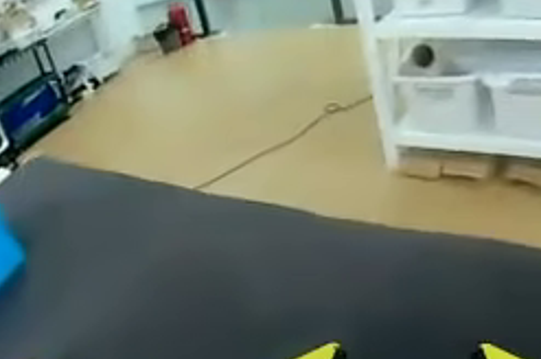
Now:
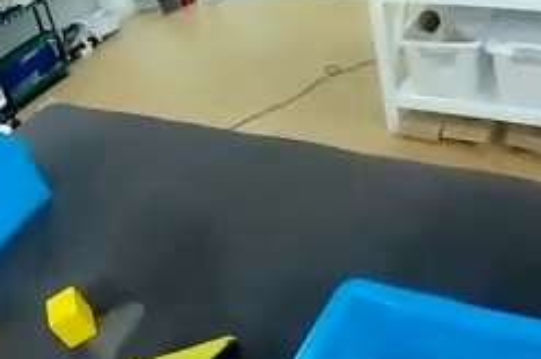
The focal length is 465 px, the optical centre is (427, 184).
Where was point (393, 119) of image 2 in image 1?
[392, 157]
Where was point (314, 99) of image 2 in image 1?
[312, 139]
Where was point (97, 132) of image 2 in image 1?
[74, 189]
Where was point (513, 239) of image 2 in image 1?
[492, 317]
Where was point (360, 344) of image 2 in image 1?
out of view
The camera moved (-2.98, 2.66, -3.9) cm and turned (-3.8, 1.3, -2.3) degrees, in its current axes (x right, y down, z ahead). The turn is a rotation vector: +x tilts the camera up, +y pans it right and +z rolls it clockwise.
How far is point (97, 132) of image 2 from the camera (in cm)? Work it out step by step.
Same point in image 1: (74, 189)
Lens distortion: too large to triangulate
Depth by eye ≈ 52.6 cm
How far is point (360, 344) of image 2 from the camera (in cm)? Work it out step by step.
Same point in image 1: out of view, so can't triangulate
Depth by eye ≈ 22.7 cm
